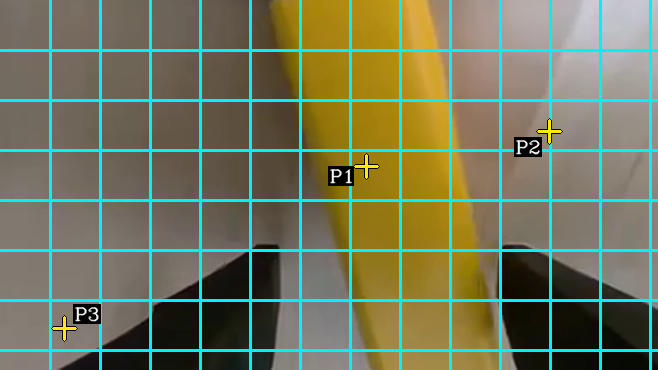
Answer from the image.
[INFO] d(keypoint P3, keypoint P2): 104 millimeters
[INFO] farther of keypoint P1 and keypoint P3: keypoint P3
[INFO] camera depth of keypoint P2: 100 millimeters
